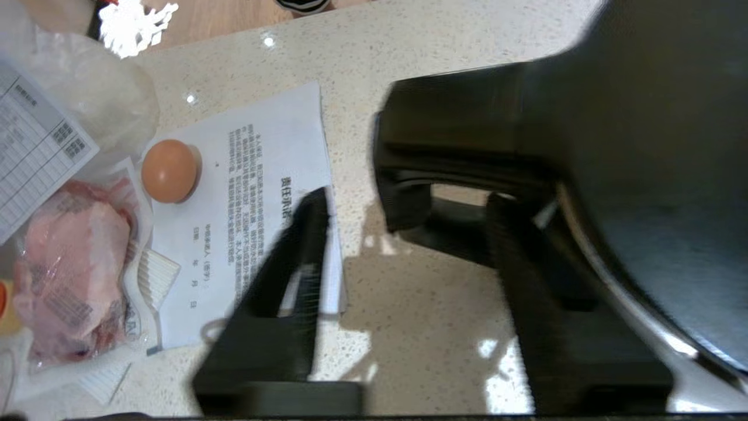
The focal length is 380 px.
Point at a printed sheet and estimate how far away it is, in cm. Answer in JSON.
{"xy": [263, 175], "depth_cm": 33.4}
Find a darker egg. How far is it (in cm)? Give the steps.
Pixel: (169, 170)
Edge pixels: (160, 202), (181, 141)
Span in pixels = √((181 − 160)² + (202 − 141)²) = 65 px
Actual span ≈ 5.8 cm
Distance = focal length × actual span / span in pixels = 380 × 5.8 / 65 = 33.9 cm
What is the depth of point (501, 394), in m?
0.23
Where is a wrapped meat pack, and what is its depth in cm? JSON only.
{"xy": [71, 274], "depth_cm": 31.2}
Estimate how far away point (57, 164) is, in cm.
34.2
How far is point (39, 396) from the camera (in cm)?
34.5
